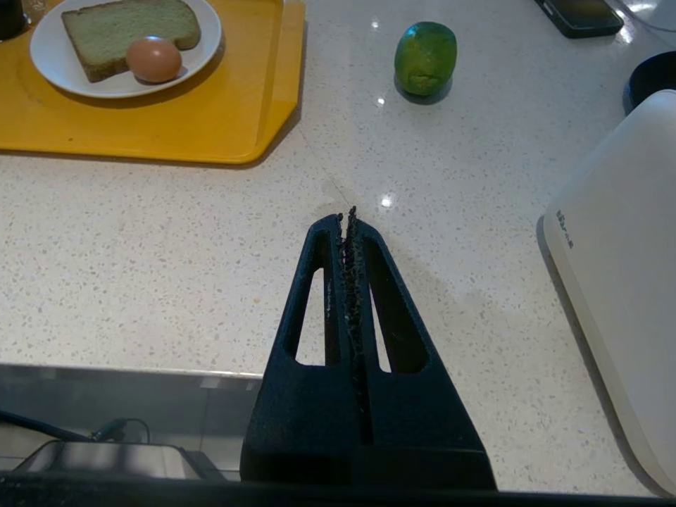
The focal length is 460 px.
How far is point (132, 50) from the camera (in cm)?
44.7
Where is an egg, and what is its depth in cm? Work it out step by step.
Location: (153, 55)
Edges: (126, 59), (181, 59)
Apparent size = 181 - 126 = 55 px
Real size ~ 5.5 cm
Depth = focal length * real size / apparent size = 460 * 5.5 / 55 = 46.0 cm
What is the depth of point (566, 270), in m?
0.343
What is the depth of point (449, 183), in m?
0.409
